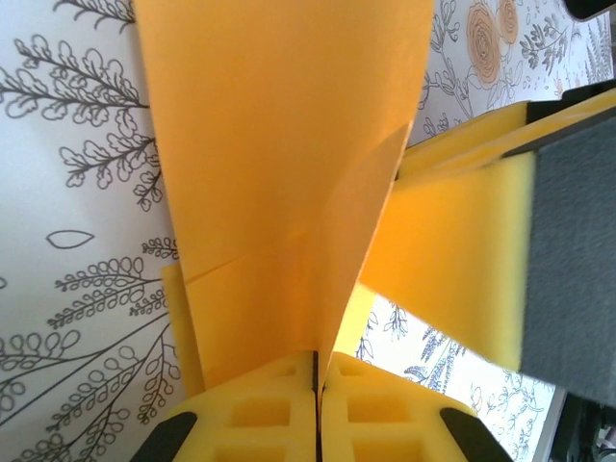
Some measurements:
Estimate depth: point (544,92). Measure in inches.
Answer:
10.0 in
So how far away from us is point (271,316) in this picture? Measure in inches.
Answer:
3.6 in
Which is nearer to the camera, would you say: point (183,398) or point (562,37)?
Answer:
point (183,398)
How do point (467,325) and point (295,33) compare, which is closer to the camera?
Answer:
point (467,325)
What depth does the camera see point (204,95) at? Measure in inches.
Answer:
3.1 in
